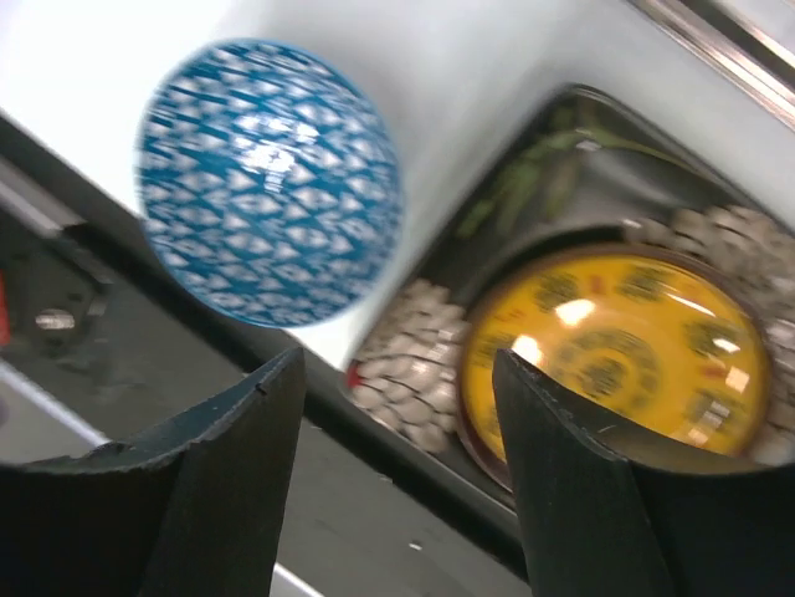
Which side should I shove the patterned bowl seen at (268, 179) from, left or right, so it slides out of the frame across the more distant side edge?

left

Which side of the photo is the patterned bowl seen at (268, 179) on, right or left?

left

